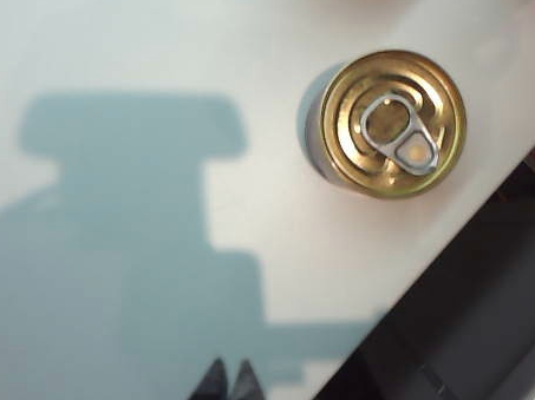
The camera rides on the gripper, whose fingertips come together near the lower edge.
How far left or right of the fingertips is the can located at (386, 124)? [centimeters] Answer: It's 4.6 centimeters right.
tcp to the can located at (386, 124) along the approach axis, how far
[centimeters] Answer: The can located at (386, 124) is 11.3 centimeters ahead.
